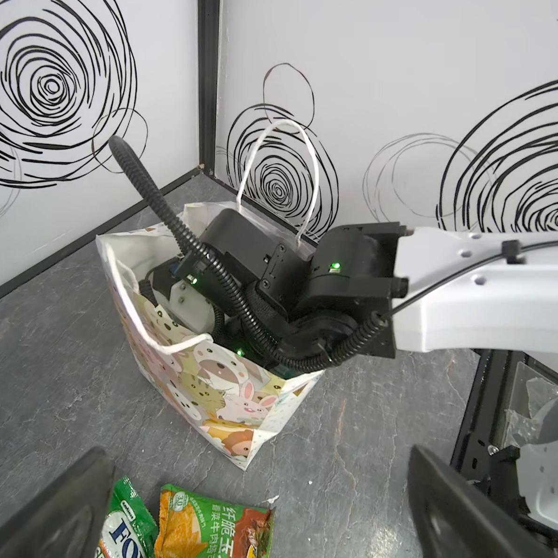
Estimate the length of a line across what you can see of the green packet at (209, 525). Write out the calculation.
Real span ≈ 13.2 cm
Opposite edges: (159, 520), (272, 532)
Apparent span = √((272 − 159)² + (532 − 520)²) = 114 px
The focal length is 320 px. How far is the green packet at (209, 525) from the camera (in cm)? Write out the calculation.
Depth = focal length × real span ÷ apparent span = 320 × 13.2 ÷ 114 = 37.1 cm
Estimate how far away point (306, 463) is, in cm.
44.5
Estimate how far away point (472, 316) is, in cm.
17.4
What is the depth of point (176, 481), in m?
0.414
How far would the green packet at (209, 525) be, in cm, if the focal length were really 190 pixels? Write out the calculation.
Depth = focal length × real span ÷ apparent span = 190 × 13.2 ÷ 114 = 22.0 cm
